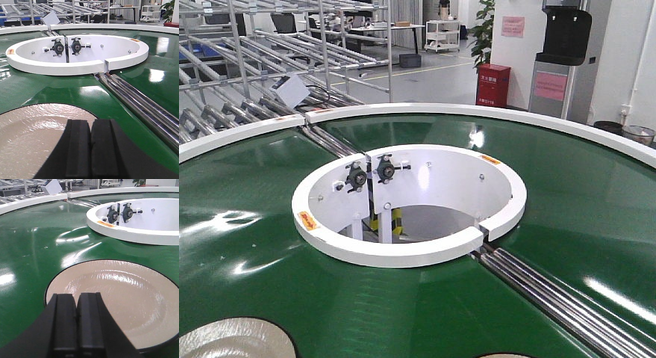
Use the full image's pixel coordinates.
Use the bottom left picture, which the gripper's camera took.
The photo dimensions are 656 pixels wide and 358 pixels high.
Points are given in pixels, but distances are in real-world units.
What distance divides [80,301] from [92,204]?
1.169 meters

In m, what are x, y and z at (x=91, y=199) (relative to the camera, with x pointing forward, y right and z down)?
(1.336, 0.013, -0.506)

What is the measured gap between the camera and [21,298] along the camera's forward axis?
0.363 meters

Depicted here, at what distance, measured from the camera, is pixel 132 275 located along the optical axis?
1.208 ft

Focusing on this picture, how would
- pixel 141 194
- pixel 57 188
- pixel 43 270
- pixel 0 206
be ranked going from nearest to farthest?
pixel 43 270 → pixel 0 206 → pixel 141 194 → pixel 57 188

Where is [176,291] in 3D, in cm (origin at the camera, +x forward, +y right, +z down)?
(31.4, 14.1, 3.7)

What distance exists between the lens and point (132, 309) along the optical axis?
31.1cm

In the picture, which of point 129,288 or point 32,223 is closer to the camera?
point 129,288

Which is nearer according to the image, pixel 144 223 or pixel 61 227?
pixel 61 227

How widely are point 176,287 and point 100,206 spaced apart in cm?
70.7

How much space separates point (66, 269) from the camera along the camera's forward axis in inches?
14.39

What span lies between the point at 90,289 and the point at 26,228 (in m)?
0.543

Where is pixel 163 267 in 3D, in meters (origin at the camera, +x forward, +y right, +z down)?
(0.467, 0.181, -0.003)

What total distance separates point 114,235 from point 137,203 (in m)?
0.526

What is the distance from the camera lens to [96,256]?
0.528m

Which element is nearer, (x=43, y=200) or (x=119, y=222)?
(x=119, y=222)

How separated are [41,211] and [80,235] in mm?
468

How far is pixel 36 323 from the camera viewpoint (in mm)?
87

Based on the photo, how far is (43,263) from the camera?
1.618 ft

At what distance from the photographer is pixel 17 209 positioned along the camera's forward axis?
42.74 inches

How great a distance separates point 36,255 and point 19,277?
0.124 metres

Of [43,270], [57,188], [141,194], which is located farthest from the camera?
[57,188]

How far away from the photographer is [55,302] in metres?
0.107
